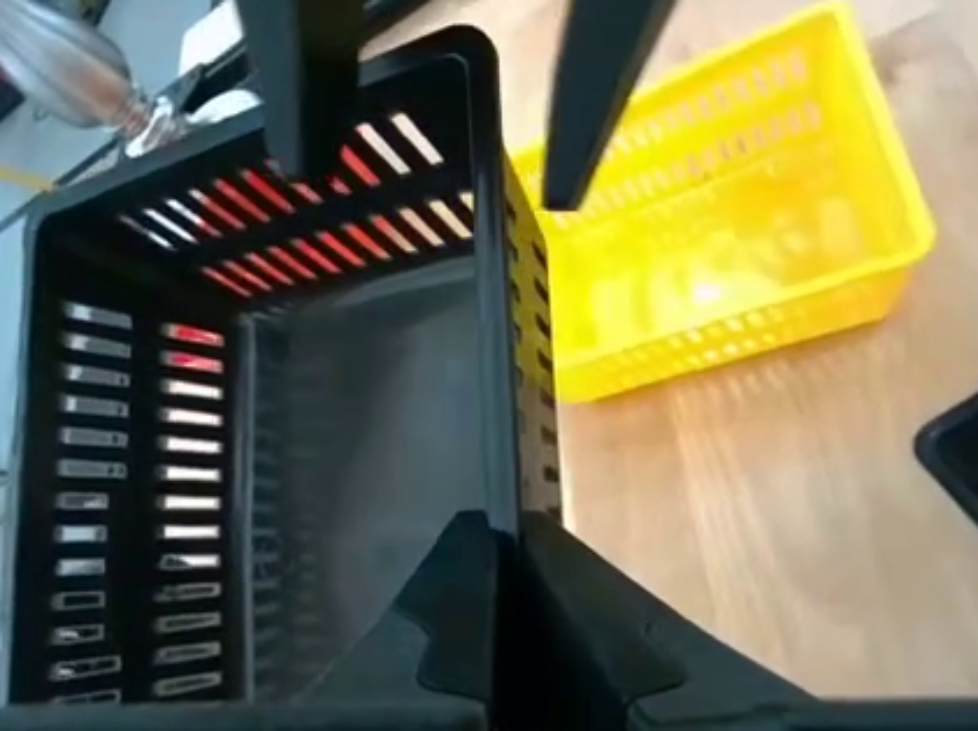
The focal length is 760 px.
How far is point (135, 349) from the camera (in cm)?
16.3
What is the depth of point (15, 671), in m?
0.134
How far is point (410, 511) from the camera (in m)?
0.154
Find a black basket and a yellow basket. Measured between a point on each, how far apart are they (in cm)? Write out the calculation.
Black basket: pixel (289, 402), depth ≈ 17.4 cm
Yellow basket: pixel (739, 247), depth ≈ 31.0 cm
Gap in the image plane ≈ 17.2 cm
Depth gap = 31.0 - 17.4 = 13.6 cm
Distance = sqrt(gap in the image plane^2 + depth gap^2) = sqrt(17.2^2 + 13.6^2) = 21.9 cm
